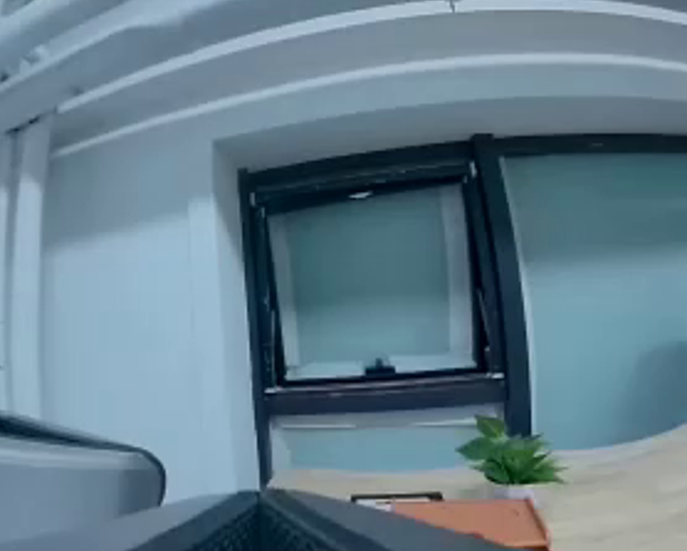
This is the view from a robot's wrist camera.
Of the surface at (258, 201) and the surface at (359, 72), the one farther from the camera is the surface at (258, 201).
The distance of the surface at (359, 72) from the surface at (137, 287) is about 104.4 centimeters.
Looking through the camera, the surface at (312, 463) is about 133.7 centimeters away.
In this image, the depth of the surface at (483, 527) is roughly 51.7 centimeters.
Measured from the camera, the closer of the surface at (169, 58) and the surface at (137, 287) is the surface at (169, 58).
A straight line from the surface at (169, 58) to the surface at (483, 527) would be 136.5 centimeters long.
